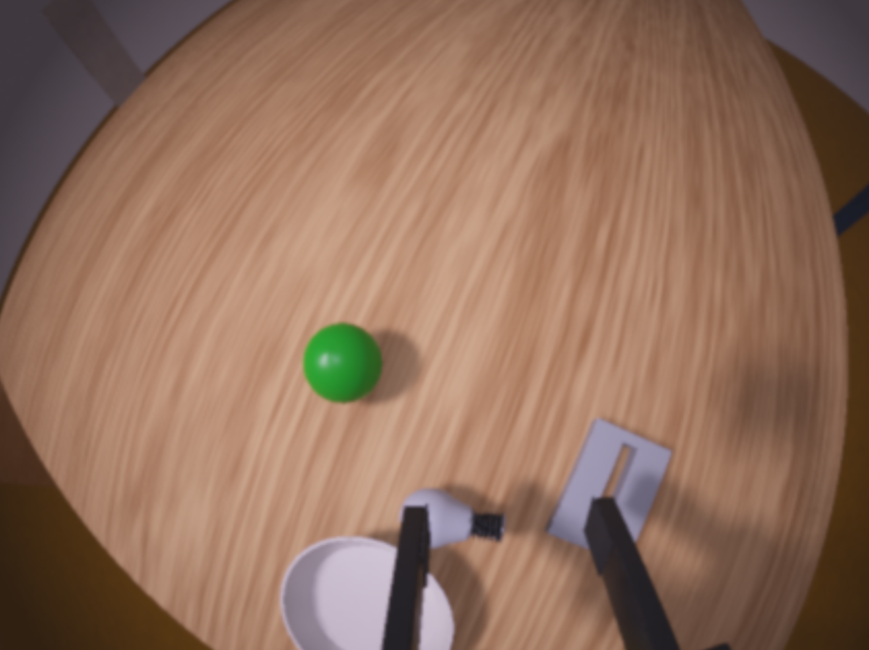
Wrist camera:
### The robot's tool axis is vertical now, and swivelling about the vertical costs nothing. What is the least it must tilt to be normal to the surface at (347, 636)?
Roughly 1 deg.

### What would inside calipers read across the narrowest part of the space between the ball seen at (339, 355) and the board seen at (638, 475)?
Roughly 11.2 centimetres.

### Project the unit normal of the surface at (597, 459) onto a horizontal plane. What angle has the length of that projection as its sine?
Roughly 1 deg.

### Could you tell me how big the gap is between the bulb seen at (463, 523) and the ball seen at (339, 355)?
Roughly 5.4 centimetres.

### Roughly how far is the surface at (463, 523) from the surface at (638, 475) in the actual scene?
Roughly 9.6 centimetres.

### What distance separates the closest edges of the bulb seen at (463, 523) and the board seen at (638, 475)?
Roughly 2.3 centimetres.

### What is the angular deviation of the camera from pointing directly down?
Roughly 21 deg.

